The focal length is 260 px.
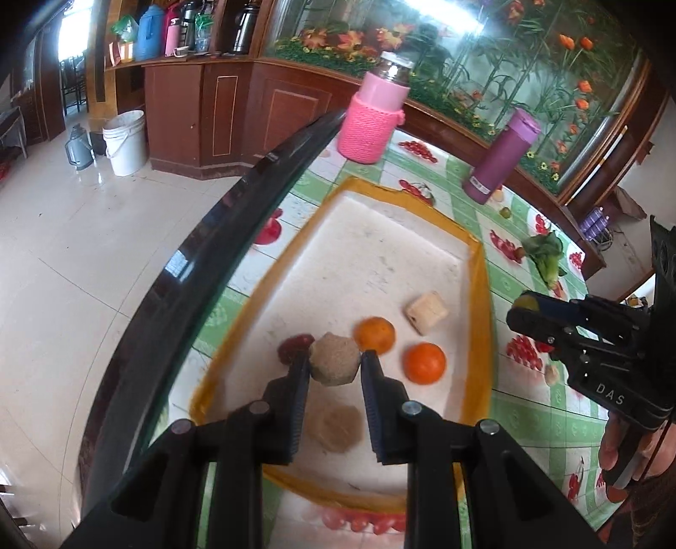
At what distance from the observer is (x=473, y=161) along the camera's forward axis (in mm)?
1083

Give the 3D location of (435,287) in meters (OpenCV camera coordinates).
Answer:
(0.108, 0.014, 0.274)

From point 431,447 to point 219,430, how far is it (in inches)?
2.54

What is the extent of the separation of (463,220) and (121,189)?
1.729 metres

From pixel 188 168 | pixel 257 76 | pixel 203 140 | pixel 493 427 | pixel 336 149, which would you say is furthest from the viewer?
pixel 188 168

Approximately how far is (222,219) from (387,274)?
0.177 metres

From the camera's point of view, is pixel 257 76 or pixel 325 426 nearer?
pixel 325 426

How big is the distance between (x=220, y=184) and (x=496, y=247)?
1.414 m

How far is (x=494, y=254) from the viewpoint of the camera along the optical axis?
368mm

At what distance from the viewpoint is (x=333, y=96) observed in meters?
1.002

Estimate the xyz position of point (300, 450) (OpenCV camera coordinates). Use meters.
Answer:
(-0.025, 0.118, 0.146)

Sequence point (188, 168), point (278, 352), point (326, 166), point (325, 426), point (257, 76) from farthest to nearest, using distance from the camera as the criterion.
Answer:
point (188, 168) > point (257, 76) > point (326, 166) > point (278, 352) > point (325, 426)

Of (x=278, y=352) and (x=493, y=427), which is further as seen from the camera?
(x=278, y=352)

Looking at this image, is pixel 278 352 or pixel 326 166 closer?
pixel 278 352

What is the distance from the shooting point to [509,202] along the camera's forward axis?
514 millimetres

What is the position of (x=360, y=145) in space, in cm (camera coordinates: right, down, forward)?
(3.4, -19.5, 35.8)

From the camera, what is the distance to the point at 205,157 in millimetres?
1213

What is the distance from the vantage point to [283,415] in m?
0.073

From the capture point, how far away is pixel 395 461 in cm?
6.1

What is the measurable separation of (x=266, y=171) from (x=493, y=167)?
404 millimetres

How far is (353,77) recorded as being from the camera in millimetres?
932

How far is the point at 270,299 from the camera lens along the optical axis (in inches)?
8.06

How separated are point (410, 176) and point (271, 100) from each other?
3.422 feet
